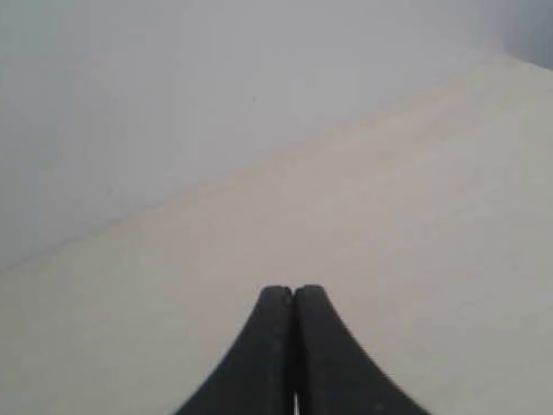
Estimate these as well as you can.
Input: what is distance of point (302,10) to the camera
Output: about 652 mm
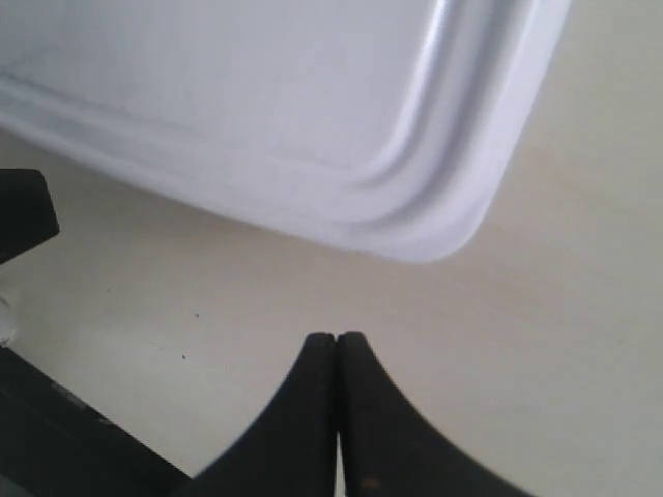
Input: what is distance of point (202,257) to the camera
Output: about 220 mm
